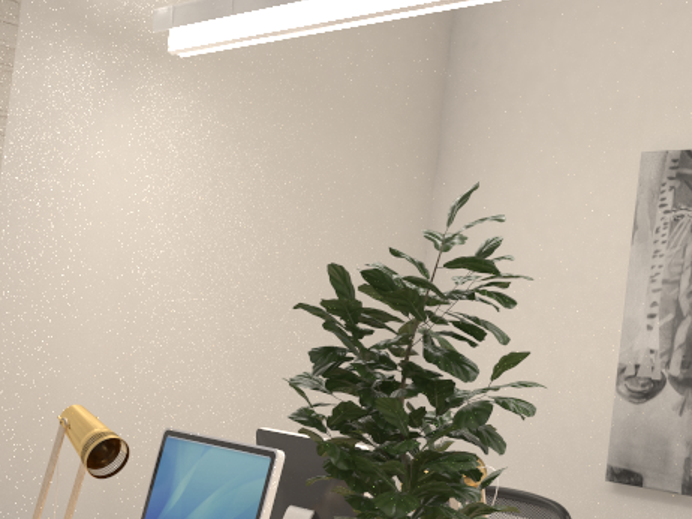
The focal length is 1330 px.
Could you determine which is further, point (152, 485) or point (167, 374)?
point (167, 374)

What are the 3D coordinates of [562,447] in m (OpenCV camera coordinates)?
(0.81, 0.70, 4.95)

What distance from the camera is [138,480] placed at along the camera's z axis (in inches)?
185

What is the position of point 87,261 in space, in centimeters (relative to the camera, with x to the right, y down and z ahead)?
(-89, 1, 455)

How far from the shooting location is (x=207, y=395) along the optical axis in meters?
4.89

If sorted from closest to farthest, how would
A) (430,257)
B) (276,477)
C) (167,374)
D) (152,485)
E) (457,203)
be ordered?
(457,203)
(276,477)
(152,485)
(167,374)
(430,257)

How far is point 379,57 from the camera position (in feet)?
17.8

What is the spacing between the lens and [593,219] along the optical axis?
5.00 m

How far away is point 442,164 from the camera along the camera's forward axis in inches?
222

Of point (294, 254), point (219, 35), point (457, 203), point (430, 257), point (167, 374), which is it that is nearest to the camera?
point (457, 203)

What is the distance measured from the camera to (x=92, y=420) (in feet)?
11.6

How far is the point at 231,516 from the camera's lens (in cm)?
314

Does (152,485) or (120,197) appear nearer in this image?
(152,485)

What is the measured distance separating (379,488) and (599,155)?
2.78 meters

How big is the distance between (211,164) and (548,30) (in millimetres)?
1459

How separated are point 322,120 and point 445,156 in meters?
0.65

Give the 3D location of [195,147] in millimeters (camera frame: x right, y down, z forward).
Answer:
(-548, -405, 4843)

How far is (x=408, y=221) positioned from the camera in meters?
5.56

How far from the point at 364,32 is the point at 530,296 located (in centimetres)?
125

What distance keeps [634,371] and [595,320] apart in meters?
0.29

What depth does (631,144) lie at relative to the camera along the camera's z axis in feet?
16.1

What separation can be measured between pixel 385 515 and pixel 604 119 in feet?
9.83

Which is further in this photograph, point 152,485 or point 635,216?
point 635,216
